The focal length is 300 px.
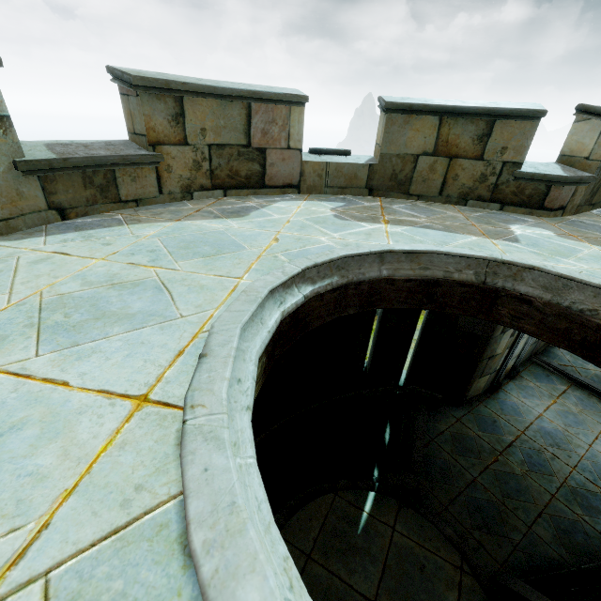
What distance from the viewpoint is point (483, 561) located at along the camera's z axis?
455 cm

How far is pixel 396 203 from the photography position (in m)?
5.07

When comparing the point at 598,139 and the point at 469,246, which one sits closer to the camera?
the point at 469,246

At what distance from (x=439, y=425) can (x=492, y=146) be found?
550 cm

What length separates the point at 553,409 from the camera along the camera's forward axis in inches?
282

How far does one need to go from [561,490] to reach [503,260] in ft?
18.0

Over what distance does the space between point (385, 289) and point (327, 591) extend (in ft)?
14.1

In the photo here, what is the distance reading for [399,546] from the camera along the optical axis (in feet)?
15.3

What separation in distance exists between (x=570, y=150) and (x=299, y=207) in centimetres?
452

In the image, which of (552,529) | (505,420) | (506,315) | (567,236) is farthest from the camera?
(505,420)

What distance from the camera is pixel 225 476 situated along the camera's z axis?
1010 millimetres

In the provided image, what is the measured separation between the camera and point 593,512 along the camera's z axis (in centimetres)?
525

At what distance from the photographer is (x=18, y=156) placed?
112 inches

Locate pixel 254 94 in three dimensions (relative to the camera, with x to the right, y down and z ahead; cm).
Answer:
(-63, -287, 419)

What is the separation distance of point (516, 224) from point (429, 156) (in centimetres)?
175

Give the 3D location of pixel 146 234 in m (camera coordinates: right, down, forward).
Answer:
(-1.60, -0.69, 3.12)

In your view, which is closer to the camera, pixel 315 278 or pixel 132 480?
pixel 132 480

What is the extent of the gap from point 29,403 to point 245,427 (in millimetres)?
921

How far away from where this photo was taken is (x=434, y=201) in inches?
209

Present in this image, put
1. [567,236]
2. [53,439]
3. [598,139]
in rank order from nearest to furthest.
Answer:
[53,439] < [567,236] < [598,139]

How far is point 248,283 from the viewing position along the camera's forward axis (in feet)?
7.63

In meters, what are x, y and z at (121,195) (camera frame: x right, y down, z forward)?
(-2.24, -1.31, 3.76)

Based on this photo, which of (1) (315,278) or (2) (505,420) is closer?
(1) (315,278)
